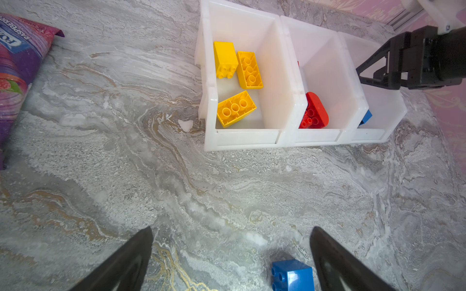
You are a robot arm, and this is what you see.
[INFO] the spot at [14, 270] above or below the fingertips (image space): below
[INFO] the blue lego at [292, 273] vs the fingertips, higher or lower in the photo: lower
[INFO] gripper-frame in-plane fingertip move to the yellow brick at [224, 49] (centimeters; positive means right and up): -0.8, 9.5
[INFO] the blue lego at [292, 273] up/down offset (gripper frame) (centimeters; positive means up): -13.3
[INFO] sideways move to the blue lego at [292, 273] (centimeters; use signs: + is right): 7.5
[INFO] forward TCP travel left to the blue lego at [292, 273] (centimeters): 4.8
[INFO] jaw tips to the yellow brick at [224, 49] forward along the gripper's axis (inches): 8.9
